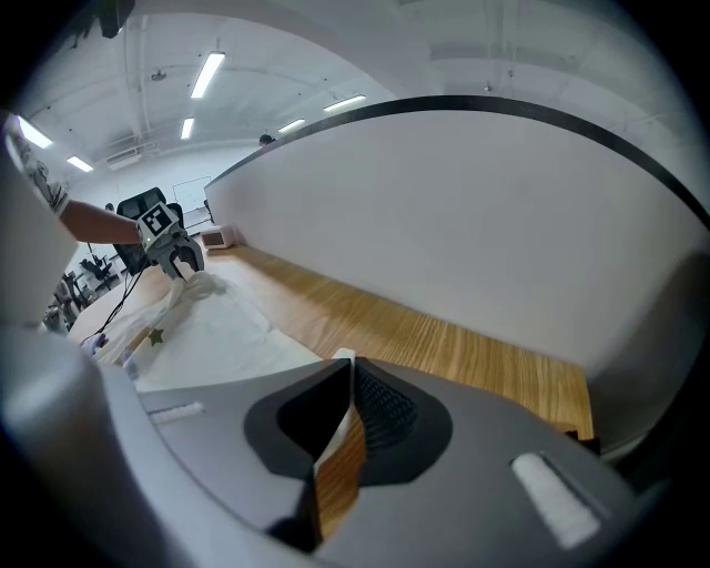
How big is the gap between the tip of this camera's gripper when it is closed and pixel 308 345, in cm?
10.0

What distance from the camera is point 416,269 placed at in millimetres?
213

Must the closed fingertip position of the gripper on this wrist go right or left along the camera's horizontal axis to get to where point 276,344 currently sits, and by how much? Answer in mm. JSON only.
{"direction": "left", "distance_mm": 90}

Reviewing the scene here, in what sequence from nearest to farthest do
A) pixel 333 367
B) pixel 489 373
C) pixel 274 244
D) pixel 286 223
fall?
pixel 333 367
pixel 489 373
pixel 286 223
pixel 274 244

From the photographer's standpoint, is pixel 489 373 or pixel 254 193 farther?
pixel 254 193

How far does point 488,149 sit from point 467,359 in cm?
21.8

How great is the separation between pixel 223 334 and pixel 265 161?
33.3 cm

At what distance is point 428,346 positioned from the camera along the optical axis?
17.8cm

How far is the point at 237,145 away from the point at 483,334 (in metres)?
6.82

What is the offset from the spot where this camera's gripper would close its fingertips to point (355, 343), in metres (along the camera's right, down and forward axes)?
(0.007, 0.025, 0.084)

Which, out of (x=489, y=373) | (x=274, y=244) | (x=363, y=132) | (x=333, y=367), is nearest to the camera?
(x=333, y=367)

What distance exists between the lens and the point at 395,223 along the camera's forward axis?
20.1 cm

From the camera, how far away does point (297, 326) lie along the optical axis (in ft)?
0.70

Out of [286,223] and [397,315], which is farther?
[286,223]

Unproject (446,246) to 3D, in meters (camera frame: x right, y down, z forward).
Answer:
(0.105, -0.036, 0.178)

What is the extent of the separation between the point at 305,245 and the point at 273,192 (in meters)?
0.14

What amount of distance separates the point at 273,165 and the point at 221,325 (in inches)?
11.96

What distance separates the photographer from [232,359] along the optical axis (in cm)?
16.6

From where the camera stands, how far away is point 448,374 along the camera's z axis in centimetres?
14.6

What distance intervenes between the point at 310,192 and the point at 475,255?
257 millimetres

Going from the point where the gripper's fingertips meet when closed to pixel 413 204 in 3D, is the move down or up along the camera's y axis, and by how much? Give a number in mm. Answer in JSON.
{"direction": "up", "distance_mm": 137}

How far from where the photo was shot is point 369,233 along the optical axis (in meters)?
0.23

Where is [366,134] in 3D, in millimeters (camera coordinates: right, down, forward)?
(13, -172, 165)

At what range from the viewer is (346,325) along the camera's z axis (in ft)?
0.70

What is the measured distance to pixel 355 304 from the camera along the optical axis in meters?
0.25

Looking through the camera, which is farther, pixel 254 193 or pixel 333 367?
pixel 254 193

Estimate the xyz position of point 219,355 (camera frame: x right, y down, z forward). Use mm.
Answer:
(-175, 100, 168)
